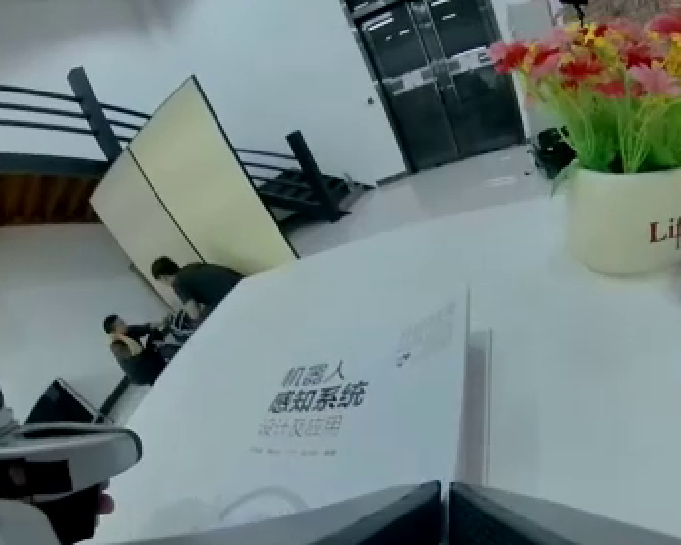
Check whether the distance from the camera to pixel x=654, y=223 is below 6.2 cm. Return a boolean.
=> False
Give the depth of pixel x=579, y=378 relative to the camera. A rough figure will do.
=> Roughly 12 cm
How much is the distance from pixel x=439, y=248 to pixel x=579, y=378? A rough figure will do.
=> Roughly 23 cm
